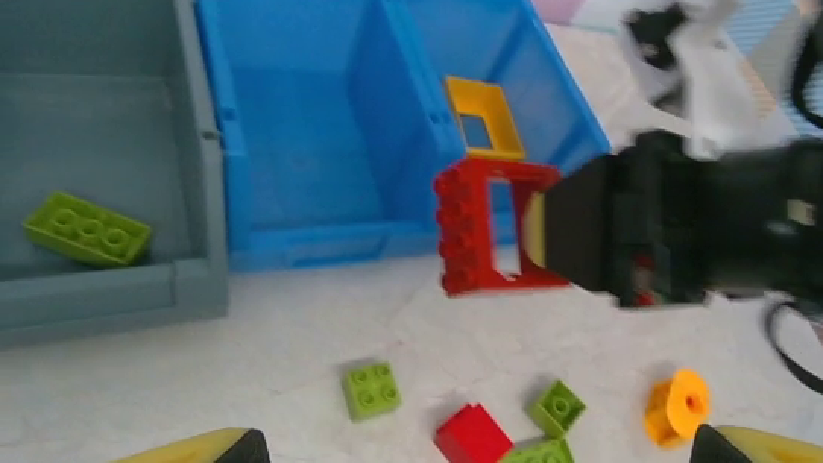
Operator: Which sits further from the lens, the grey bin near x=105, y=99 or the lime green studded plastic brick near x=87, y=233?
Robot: the grey bin
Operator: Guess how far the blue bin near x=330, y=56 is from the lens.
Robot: 55.2 cm
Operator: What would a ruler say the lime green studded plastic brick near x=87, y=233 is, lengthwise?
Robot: 6.8 cm
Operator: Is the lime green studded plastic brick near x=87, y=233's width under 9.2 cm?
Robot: yes
